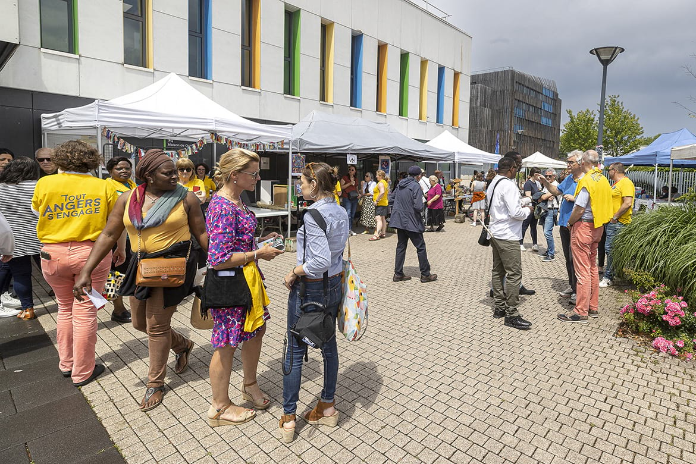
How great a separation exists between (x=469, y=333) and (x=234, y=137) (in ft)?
22.9

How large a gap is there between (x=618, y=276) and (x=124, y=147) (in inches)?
337

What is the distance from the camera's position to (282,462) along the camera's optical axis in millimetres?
2842

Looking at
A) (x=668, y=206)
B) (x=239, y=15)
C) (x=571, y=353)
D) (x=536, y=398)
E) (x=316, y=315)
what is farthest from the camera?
(x=239, y=15)

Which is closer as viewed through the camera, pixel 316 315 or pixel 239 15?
pixel 316 315

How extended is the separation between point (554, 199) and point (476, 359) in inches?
228

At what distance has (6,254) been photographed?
452 cm

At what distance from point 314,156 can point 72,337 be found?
12190 millimetres

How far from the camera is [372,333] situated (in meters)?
5.12

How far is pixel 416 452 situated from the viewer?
9.72 ft

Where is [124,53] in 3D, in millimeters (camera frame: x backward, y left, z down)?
(-11469, 5736, -4563)

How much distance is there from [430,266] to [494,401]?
4804mm

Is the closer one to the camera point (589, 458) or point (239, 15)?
point (589, 458)

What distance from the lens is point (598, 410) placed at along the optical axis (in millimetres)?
3514

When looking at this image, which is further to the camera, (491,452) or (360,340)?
(360,340)

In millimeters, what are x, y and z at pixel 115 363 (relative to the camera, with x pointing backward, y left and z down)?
(-4227, 2198, 1238)

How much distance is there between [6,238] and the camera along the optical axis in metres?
4.43

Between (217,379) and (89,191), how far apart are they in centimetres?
196

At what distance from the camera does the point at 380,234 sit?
12.2 meters

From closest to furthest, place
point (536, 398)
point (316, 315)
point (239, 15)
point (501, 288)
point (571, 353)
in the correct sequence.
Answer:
point (316, 315)
point (536, 398)
point (571, 353)
point (501, 288)
point (239, 15)

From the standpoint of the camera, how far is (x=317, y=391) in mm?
3740

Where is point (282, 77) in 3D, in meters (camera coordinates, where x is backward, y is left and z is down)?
(-15.23, 2.24, -5.27)

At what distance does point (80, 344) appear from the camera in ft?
12.2
